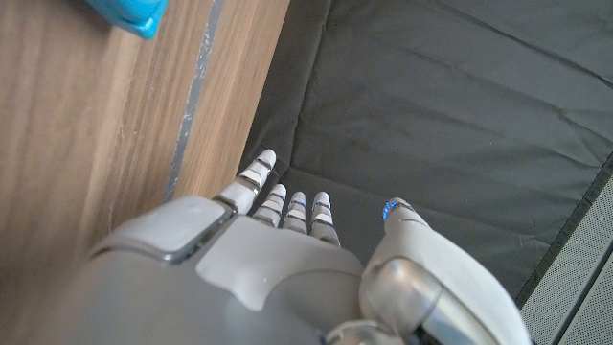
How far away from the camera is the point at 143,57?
0.131m

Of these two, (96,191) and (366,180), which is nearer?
(96,191)

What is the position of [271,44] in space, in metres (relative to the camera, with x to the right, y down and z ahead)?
(-0.072, -0.234, 0.398)

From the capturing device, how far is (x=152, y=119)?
0.158 m

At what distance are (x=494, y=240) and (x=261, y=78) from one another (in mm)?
680

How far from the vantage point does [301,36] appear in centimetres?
42.9

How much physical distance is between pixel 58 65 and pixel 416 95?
0.516 meters

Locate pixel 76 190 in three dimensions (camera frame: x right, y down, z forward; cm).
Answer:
(-13.0, 0.5, 11.8)

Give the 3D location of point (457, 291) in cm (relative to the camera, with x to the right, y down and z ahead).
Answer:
(3.6, 2.5, 5.2)

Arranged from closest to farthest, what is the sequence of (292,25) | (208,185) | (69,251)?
(69,251), (208,185), (292,25)

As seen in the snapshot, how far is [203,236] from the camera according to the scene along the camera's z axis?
6.7 centimetres

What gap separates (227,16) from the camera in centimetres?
21.1

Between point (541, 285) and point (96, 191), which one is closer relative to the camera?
point (96, 191)

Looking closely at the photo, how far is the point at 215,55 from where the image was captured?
21.6 centimetres

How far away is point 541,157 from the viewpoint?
1.673 feet

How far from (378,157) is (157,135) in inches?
16.82

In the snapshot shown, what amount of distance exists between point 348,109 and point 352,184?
0.518 ft

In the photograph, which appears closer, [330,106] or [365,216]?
[330,106]

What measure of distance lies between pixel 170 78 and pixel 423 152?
49.6 cm

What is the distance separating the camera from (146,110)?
14.8cm

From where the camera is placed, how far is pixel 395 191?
51.3cm

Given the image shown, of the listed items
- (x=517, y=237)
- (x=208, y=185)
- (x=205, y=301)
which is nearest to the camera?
(x=205, y=301)

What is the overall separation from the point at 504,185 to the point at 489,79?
0.784ft
